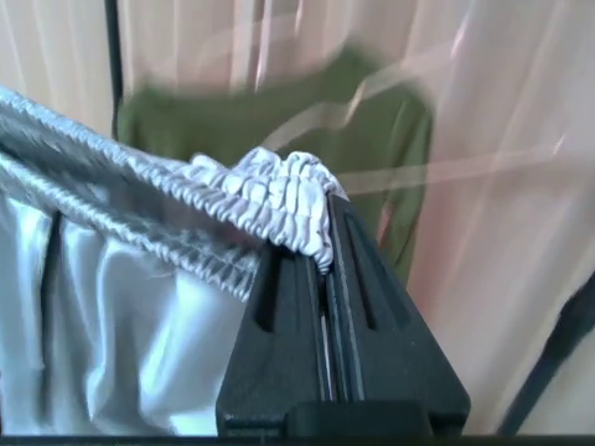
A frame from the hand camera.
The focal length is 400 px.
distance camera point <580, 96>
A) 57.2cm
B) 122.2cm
A) 57.2cm
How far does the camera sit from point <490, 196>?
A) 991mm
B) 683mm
B) 683mm
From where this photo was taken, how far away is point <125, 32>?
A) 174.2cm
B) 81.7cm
B) 81.7cm
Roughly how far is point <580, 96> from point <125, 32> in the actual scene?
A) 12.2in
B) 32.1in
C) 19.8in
B) 32.1in
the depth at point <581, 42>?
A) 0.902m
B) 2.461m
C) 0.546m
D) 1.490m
C) 0.546m
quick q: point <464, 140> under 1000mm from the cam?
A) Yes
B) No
A) Yes
